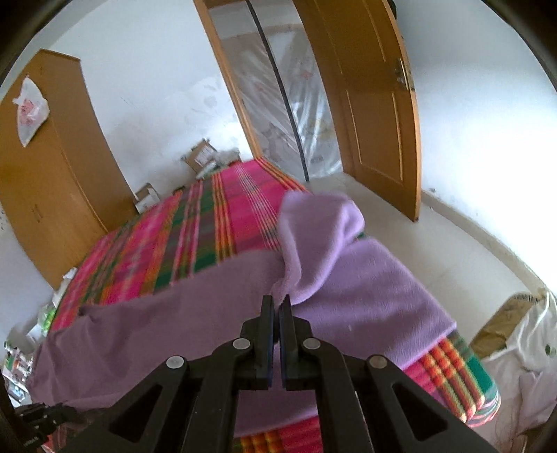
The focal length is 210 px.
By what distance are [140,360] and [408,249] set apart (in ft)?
4.127

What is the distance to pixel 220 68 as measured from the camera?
1047 millimetres

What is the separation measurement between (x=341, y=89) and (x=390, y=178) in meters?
0.794

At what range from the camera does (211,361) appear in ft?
0.212

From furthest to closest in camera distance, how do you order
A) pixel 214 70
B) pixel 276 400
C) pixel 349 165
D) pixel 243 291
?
pixel 349 165 → pixel 214 70 → pixel 243 291 → pixel 276 400

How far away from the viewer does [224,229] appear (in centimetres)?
35.2

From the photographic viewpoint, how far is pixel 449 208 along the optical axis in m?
1.049

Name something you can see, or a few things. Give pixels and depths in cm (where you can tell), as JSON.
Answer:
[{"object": "wooden door", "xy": [376, 104], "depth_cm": 101.8}, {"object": "wardrobe", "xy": [45, 181]}]

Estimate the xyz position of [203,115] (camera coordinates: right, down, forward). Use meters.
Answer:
(-0.500, -0.885, 1.211)

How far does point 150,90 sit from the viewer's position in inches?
38.63

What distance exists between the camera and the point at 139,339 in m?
0.198

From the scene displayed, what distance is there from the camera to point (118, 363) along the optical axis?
0.569ft

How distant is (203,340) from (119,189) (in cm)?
148.4

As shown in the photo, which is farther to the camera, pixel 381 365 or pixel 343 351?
pixel 343 351

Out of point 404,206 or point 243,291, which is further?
point 404,206

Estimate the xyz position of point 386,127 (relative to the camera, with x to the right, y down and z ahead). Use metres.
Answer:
(0.682, -0.725, 1.047)

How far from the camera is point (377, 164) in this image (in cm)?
138.0

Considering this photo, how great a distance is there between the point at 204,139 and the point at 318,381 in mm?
1496
